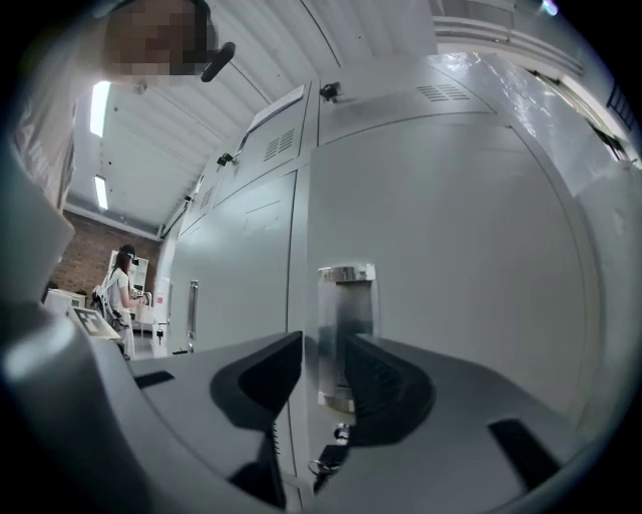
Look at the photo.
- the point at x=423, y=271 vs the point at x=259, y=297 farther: point at x=259, y=297
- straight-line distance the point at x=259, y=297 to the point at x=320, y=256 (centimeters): 8.7
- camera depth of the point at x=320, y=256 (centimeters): 14.0
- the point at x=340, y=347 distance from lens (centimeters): 11.9
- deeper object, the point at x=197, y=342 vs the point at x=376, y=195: point at x=197, y=342
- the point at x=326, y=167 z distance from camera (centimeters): 16.7
